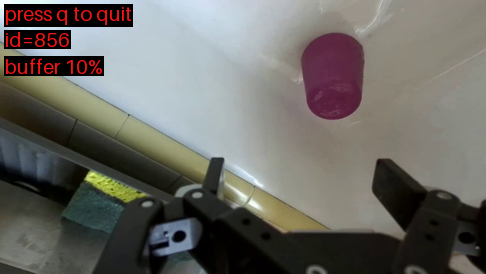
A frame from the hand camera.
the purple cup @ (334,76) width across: 6.4 centimeters.
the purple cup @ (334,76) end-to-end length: 10.3 centimeters.
